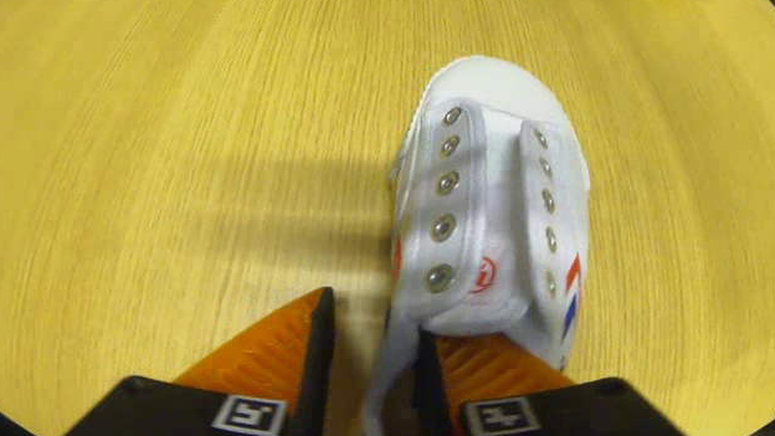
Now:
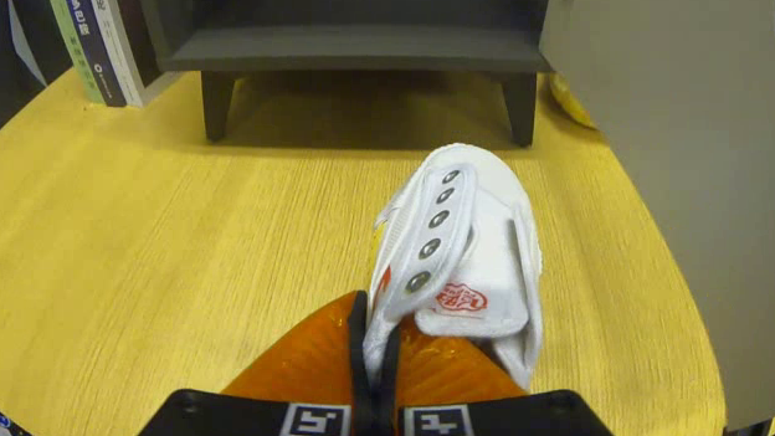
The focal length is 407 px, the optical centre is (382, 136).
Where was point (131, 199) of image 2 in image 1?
[79, 49]
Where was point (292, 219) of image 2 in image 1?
[281, 42]
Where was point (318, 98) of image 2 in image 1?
out of view
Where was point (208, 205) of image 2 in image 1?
[171, 39]
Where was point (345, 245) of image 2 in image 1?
[360, 67]
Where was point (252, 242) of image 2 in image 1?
[227, 75]
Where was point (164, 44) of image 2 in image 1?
out of view
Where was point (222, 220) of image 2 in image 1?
[189, 53]
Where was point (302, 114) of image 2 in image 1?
out of view
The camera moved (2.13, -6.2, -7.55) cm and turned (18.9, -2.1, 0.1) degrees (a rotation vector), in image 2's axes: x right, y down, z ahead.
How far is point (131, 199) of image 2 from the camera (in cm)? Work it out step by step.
Match in image 1: (79, 49)
Lens distortion: too large to triangulate
Depth by eye: about 33.8 cm
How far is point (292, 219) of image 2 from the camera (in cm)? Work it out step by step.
Match in image 1: (281, 42)
Lens distortion: too large to triangulate
Depth by eye: about 31.8 cm
